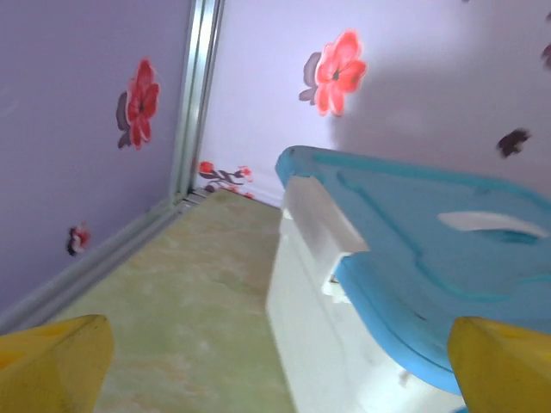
Please tell me whether the spot at [326, 262] or the spot at [119, 17] is farther from the camera. Reply in plain English.
Answer:
The spot at [119, 17].
Please tell me whether the spot at [114, 305] or the spot at [306, 391] is farther from the camera. Reply in plain English.
Answer:
The spot at [114, 305].
Please tell me whether the spot at [191, 379] or the spot at [69, 105] is farther from the camera. Reply in plain English.
Answer:
The spot at [69, 105].
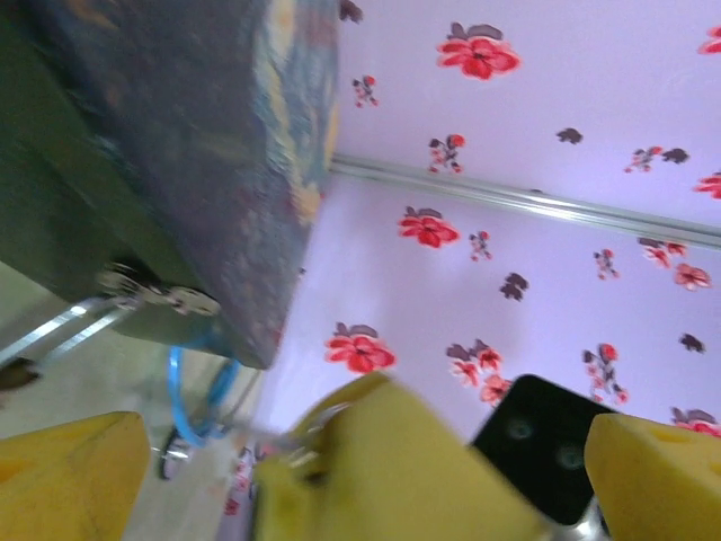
Please tell me whether the spot at [106, 294] or the spot at [714, 133] is farther from the camera. Reply in plain English.
Answer:
The spot at [714, 133].
Please tell me whether the spot at [682, 273] or the spot at [116, 50] is farther from the camera. Reply in plain English.
Answer:
The spot at [682, 273].
Please tell me whether the spot at [96, 504] or the spot at [367, 191] is farther from the camera. Reply in plain English.
Answer:
The spot at [367, 191].
